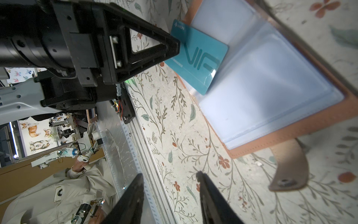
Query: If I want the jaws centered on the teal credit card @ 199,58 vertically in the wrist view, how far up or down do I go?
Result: Roughly 2.9 inches up.
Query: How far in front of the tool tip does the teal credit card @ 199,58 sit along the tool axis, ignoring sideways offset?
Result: 3.7 inches or so.
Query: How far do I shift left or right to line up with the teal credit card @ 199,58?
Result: Estimate: 1.2 inches right.
